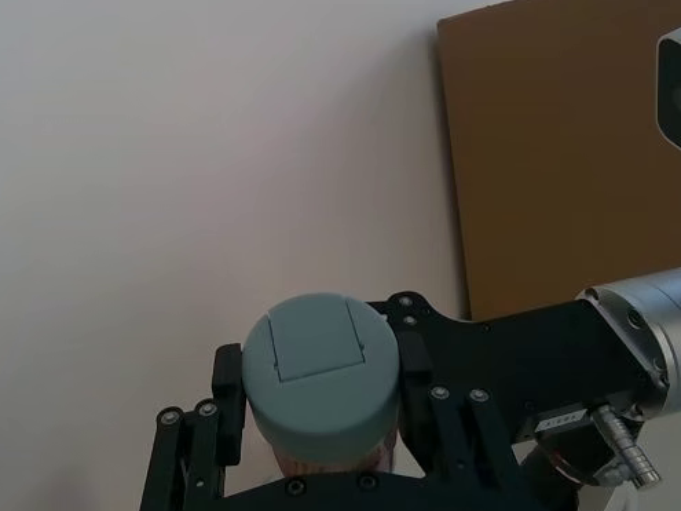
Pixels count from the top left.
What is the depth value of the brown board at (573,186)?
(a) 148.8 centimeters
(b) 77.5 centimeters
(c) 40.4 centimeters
(b) 77.5 centimeters
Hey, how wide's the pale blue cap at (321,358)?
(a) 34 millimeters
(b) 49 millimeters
(b) 49 millimeters
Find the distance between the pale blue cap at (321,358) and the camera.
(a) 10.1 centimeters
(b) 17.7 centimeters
(b) 17.7 centimeters
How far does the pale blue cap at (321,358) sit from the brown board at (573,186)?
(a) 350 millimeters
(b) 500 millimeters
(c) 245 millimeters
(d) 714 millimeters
(d) 714 millimeters
